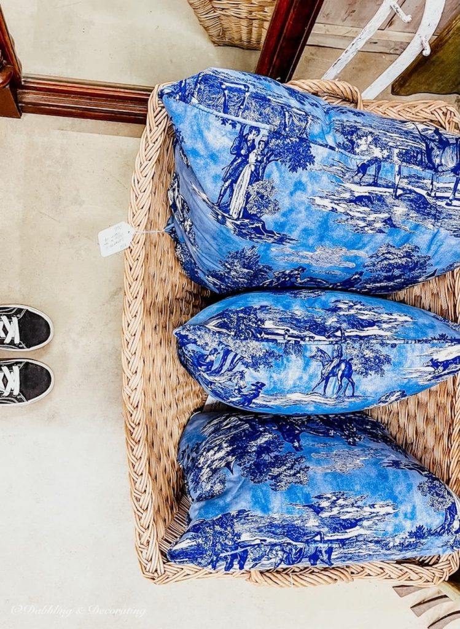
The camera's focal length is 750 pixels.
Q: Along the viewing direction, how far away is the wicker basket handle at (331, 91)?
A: about 1.21 m
